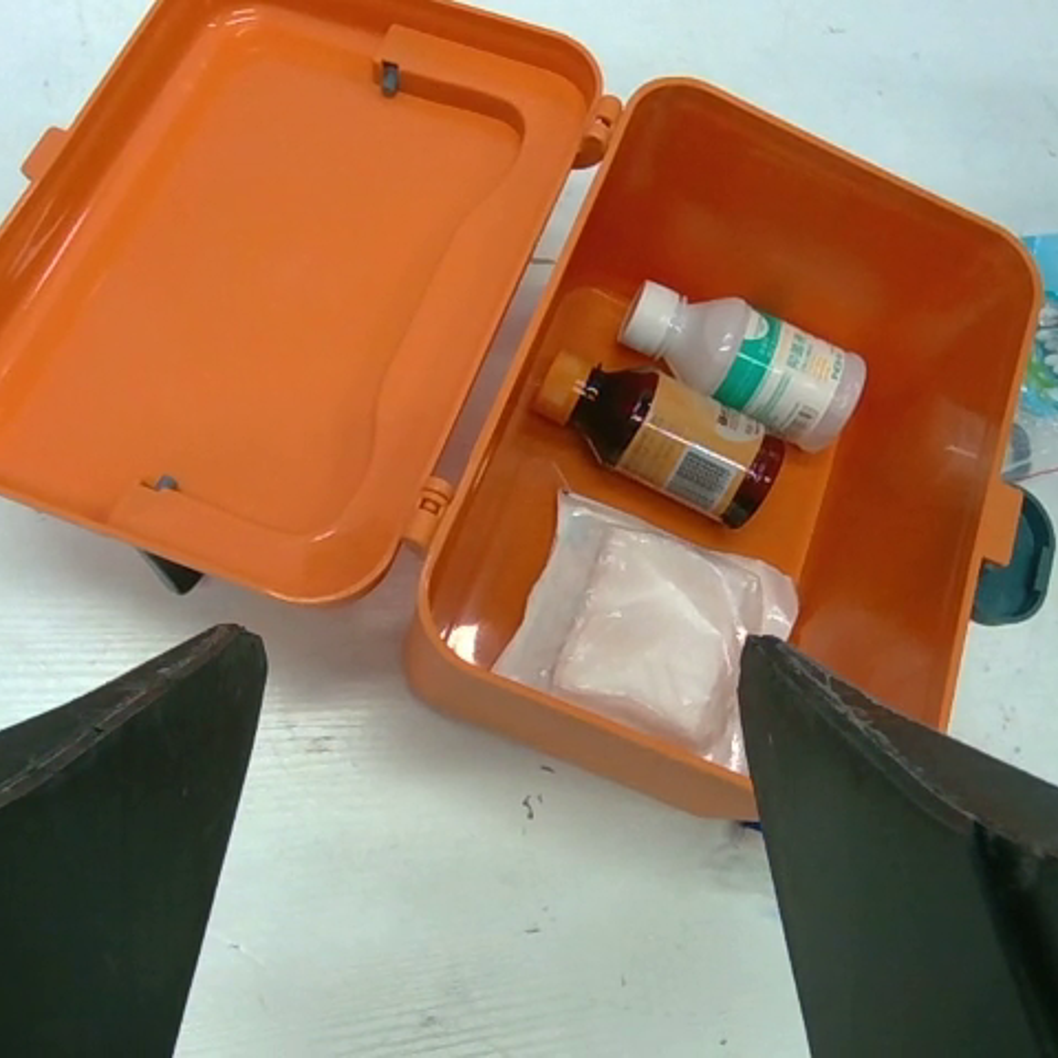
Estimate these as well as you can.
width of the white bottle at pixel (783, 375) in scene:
39 millimeters
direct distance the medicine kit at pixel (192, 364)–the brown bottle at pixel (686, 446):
183 millimeters
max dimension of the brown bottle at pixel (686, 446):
98 millimeters
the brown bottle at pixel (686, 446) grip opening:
42 millimeters
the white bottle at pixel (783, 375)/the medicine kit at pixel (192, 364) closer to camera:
The medicine kit
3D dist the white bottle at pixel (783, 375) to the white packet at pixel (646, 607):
111 millimeters
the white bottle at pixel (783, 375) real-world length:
101 millimeters
